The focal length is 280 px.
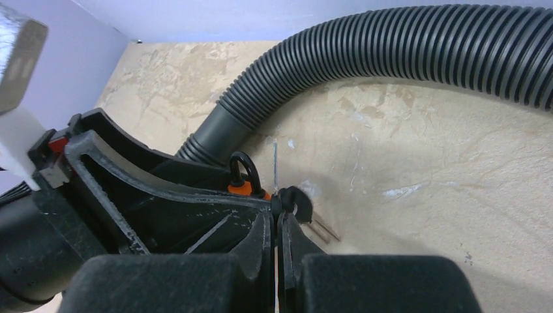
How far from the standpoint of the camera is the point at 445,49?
0.527 feet

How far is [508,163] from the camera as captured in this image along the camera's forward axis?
0.158 metres

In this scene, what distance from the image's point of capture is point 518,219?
0.483 feet

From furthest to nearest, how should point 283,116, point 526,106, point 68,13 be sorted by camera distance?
1. point 68,13
2. point 283,116
3. point 526,106

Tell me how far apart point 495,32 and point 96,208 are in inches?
8.37

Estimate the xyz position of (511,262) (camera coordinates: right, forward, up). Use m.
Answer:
(0.118, 0.143, -0.052)

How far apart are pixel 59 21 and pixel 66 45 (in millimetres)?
44

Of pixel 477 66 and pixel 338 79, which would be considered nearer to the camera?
pixel 477 66

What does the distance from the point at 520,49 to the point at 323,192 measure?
5.53 inches

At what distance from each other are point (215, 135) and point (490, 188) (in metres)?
0.206

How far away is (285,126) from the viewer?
10.34 inches

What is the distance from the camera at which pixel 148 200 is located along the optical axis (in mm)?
138

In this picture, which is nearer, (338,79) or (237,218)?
(237,218)

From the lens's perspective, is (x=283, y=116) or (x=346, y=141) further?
(x=283, y=116)

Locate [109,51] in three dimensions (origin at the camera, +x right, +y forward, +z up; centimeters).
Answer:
(-37.0, 60.4, 23.3)

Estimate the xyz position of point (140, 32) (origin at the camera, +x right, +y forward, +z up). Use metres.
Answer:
(-0.272, 0.542, 0.245)

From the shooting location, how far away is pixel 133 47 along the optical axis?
0.574 m

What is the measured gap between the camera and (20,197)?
13.7cm

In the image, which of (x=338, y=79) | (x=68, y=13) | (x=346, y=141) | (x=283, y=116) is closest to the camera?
(x=346, y=141)

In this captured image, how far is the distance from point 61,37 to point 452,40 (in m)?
0.670

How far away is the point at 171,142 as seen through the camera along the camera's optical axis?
36.4 centimetres

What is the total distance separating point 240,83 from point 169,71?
0.243m

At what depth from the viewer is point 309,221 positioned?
0.691 feet
